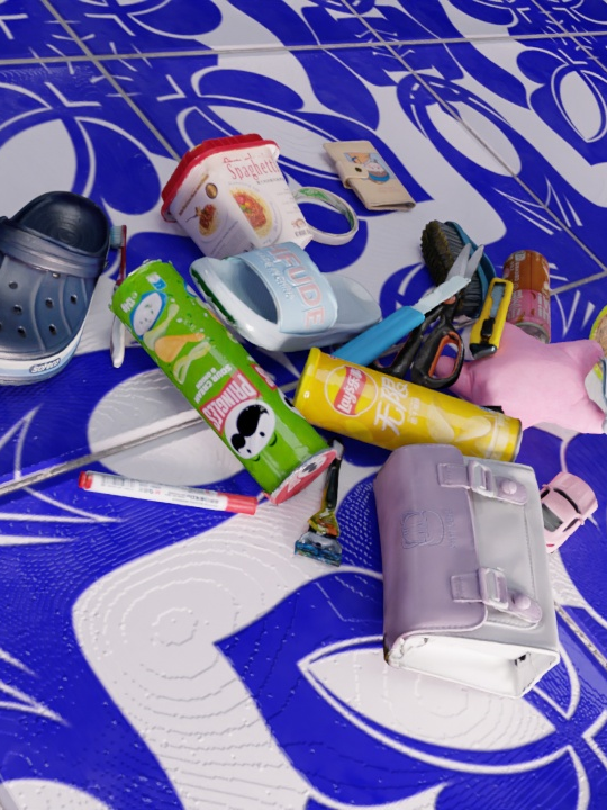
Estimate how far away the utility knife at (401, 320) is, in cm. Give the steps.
Edges: (345, 361), (470, 279)
Physical size across the view ≈ 15.5 cm
Size in the image = √((470 - 345)² + (361 - 279)²) = 149 px
Focal length ≈ 1030 px
Distance from the camera = focal length · physical size / size in the image = 1030 · 15.5 / 149 = 107.1 cm
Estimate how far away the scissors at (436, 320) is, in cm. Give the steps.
Edges: (481, 246), (390, 376)
Physical size across the view ≈ 17.1 cm
Size in the image = √((481 - 390)² + (376 - 246)²) = 159 px
Distance from the camera = focal length · physical size / size in the image = 1030 · 17.1 / 159 = 110.8 cm
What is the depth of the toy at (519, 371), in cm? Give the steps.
Edges: (450, 387), (604, 420)
Physical size across the view ≈ 16.8 cm
Size in the image = √((604 - 450)² + (420 - 387)²) = 157 px
Distance from the camera = focal length · physical size / size in the image = 1030 · 16.8 / 157 = 110.2 cm
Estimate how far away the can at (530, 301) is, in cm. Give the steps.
Edges: (531, 250), (540, 340)
Physical size across the view ≈ 10.8 cm
Size in the image = √((540 - 531)² + (340 - 250)²) = 90 px
Distance from the camera = focal length · physical size / size in the image = 1030 · 10.8 / 90 = 123.6 cm
